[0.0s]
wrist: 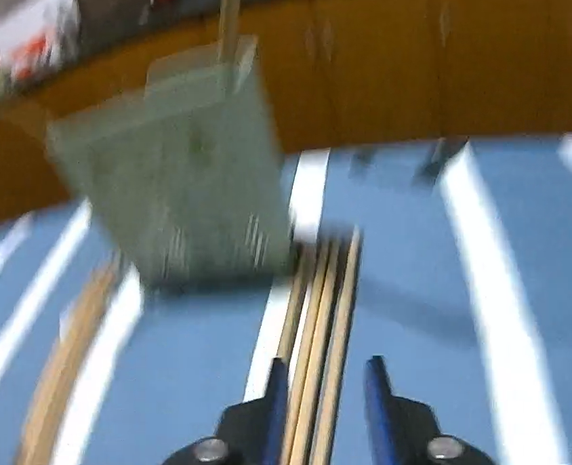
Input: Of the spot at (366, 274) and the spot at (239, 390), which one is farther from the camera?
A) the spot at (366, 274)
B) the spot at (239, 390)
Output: A
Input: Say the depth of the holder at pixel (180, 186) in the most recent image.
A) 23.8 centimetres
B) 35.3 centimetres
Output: A
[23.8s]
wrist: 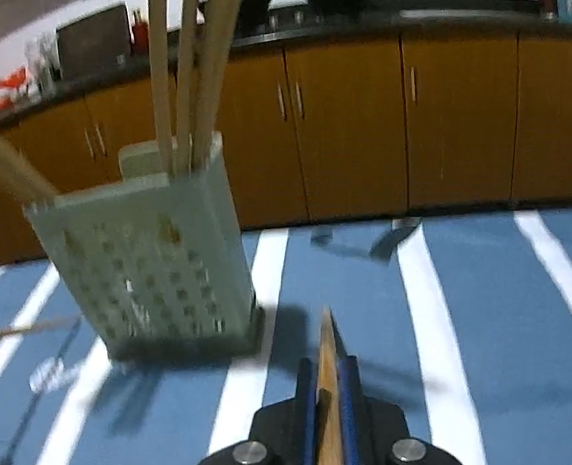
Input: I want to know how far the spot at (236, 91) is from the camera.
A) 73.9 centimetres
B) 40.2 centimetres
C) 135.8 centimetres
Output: C
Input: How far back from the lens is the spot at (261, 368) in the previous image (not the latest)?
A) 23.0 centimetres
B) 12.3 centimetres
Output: A
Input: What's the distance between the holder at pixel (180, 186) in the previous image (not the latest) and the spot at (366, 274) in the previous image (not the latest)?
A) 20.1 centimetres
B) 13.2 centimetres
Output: B
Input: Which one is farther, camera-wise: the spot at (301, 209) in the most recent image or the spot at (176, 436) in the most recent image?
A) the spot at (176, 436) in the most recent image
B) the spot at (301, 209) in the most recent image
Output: B
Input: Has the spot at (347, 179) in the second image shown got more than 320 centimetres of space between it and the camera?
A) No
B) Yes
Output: A
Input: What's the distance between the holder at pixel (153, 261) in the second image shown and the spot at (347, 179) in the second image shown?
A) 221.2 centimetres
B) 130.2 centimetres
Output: B
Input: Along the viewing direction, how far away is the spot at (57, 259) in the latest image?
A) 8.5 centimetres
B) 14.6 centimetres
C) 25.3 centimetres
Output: C
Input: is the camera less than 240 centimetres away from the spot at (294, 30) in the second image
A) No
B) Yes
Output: B
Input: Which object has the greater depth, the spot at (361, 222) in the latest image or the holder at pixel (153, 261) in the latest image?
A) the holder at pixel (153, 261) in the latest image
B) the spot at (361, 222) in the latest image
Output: B
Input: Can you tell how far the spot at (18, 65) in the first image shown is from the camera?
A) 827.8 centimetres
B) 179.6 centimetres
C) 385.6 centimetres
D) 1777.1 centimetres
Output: B
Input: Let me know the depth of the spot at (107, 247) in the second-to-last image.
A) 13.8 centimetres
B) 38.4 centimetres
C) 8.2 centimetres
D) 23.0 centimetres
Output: B
